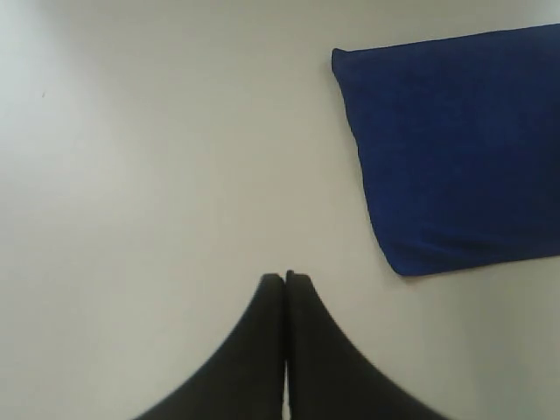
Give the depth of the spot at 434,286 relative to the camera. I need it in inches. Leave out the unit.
16.3
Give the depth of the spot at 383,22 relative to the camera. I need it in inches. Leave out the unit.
22.4
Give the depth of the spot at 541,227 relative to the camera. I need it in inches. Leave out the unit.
16.7
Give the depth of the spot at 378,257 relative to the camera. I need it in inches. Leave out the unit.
16.8
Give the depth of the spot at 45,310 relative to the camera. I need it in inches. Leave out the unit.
16.3
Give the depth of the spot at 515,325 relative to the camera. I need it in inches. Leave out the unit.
15.5
